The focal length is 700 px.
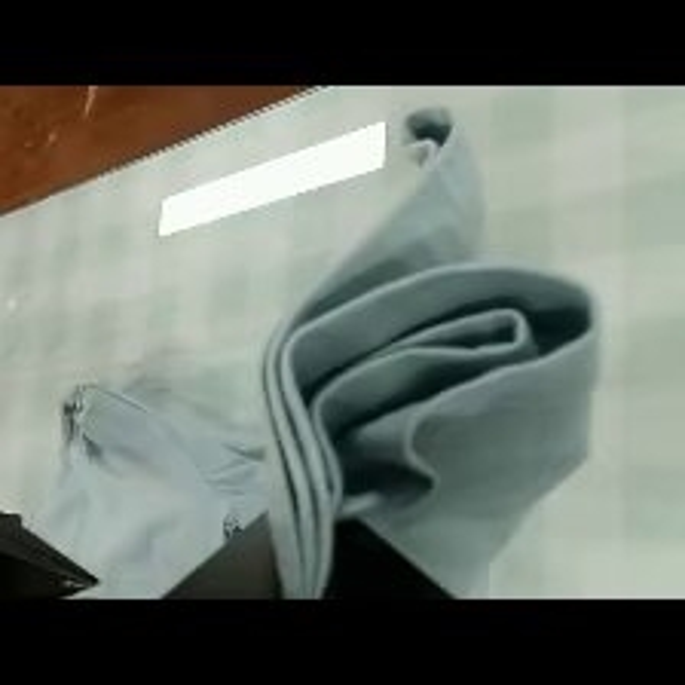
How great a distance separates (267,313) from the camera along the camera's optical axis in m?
0.516

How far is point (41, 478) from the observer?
0.657m

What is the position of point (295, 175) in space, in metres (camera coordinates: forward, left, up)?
(0.527, 0.002, 0.154)

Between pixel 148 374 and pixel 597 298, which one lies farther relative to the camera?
pixel 148 374

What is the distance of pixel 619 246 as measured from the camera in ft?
1.220

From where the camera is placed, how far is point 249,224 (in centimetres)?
54.9

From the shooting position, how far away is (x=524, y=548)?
37.2 centimetres

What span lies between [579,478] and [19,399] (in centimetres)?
55.4

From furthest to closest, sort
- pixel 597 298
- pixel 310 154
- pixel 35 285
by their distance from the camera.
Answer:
1. pixel 35 285
2. pixel 310 154
3. pixel 597 298

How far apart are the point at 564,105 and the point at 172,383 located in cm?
34.0

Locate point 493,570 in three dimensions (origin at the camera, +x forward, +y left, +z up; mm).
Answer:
(380, -106, -103)

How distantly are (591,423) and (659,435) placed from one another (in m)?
0.032

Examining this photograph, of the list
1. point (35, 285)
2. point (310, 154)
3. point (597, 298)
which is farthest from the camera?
point (35, 285)

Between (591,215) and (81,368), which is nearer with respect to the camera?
(591,215)

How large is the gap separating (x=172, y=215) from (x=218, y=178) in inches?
2.22

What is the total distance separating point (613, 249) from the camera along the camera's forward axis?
0.373m

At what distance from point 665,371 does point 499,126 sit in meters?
0.181

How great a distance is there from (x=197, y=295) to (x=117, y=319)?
102 millimetres

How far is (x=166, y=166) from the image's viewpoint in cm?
62.8

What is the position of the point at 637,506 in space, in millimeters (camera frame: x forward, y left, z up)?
(343, -166, -61)

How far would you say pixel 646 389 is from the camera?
349 millimetres

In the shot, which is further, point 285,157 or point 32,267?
point 32,267

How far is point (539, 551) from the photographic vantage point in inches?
14.44
